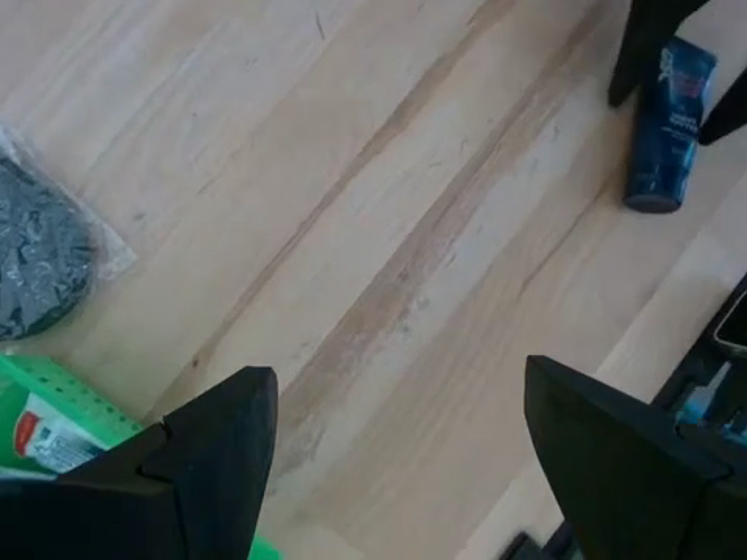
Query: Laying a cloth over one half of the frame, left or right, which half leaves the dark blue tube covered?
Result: right
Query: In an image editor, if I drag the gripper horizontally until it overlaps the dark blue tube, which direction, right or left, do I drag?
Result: right
